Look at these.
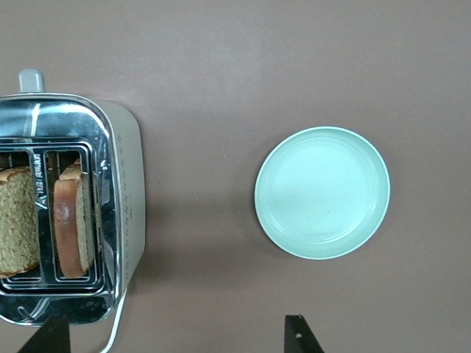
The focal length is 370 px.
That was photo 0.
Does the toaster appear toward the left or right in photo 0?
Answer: left
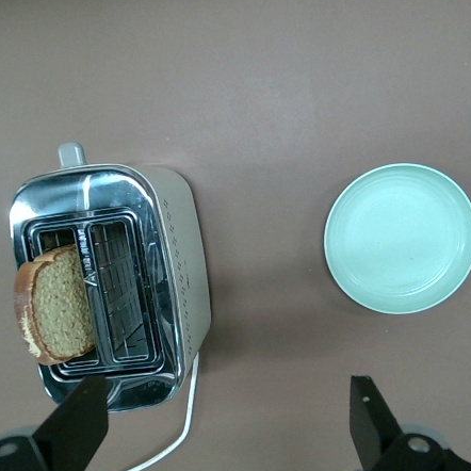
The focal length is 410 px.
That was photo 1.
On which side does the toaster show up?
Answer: left
